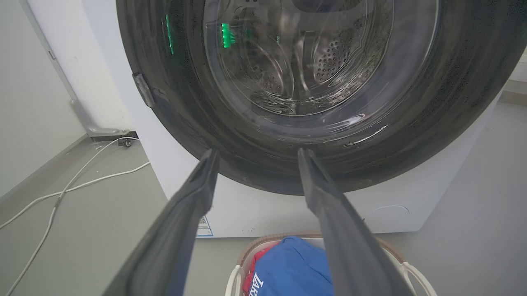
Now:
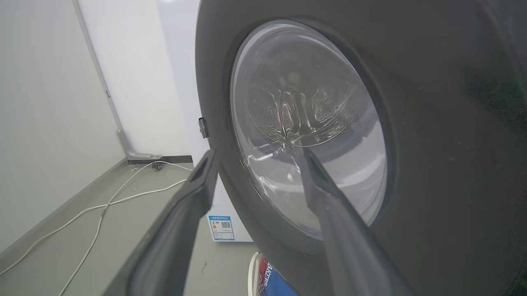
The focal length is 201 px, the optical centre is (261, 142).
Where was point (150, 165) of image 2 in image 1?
[116, 142]
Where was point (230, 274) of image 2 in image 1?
[208, 281]
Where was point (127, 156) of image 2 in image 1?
[87, 132]
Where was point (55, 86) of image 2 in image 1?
out of view
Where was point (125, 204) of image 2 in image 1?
[84, 191]
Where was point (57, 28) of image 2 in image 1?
out of view
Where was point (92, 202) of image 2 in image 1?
[46, 189]
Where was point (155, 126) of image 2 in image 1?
[117, 95]
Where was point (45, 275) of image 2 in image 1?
out of view
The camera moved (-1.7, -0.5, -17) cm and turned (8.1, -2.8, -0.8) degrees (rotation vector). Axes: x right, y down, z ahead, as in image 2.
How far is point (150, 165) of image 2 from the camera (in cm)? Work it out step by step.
Match in image 1: (116, 142)
Lens distortion: small
Without the rotation = (116, 142) rotated by (-8.1, 2.8, 0.8) degrees = (129, 168)
Disparity in x = 129 − 150 = -21 px
Pixels from centre = 129 − 261 = -132 px
Depth = (focal length × move right − pixels from centre × move ahead) / disparity = (201 × (-1.7) − (-132) × (-17)) / (-21) = (-341.7 − 2244) / (-21) = -2585.7 / (-21) = 123.1 cm
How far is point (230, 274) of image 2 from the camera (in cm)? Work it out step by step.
Match in image 1: (208, 281)
Lens distortion: small
Without the rotation = (208, 281) rotated by (-8.1, 2.8, 0.8) degrees = (210, 325)
Disparity in y = 325 − 274 = 51 px
Pixels from centre = 325 − 142 = 183 px
Depth = (focal length × move down − pixels from centre × move ahead) / disparity = (201 × (-0.5) − 183 × (-17)) / 51 = (-100.5 − (-3111)) / 51 = 3010.5 / 51 = 59.0 cm
